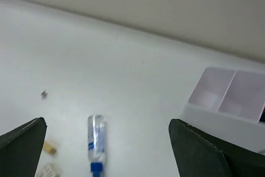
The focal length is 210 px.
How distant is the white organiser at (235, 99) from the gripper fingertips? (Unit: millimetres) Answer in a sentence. From the fingertips, the distance to the white organiser at (235, 99) comes to 353mm.
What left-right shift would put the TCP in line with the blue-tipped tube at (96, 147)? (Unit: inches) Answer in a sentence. The arm's lateral step to align the jaws with the blue-tipped tube at (96, 147) is 0.7in to the left.
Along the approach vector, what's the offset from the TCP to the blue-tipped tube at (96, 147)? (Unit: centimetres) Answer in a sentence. Along where the gripper points, the separation between its tips and the blue-tipped tube at (96, 147) is 9.4cm.
